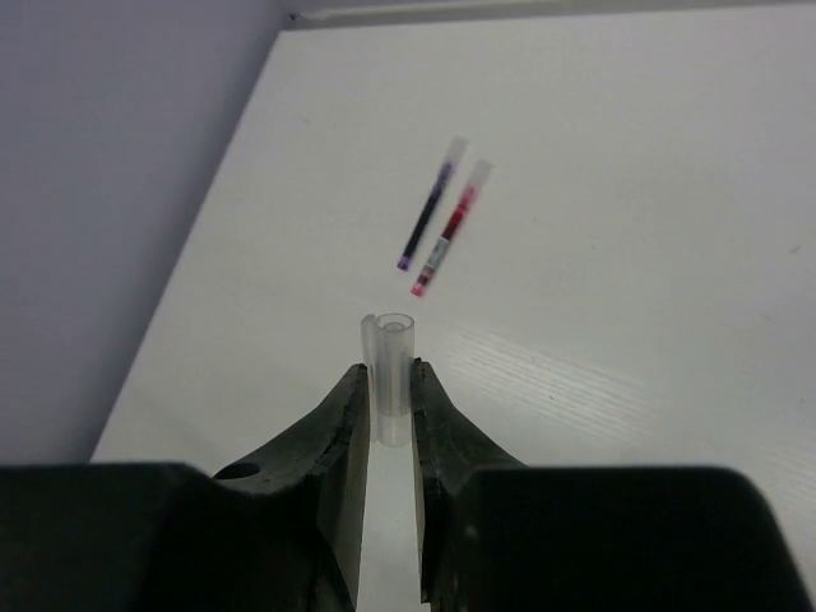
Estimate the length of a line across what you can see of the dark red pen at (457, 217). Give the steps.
Actual size ≈ 14.0 cm
Endpoints: (417, 296), (486, 161)
Size in the image = √((486 - 417)² + (296 - 161)²) = 152 px
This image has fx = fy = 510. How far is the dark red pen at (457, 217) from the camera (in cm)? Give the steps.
Depth = focal length · actual size / size in the image = 510 · 14.0 / 152 = 47.0 cm
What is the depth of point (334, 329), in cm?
49.8
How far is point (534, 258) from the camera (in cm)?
41.5
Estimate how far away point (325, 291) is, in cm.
51.6
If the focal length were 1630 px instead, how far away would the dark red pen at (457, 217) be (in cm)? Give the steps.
Depth = focal length · actual size / size in the image = 1630 · 14.0 / 152 = 150.1 cm
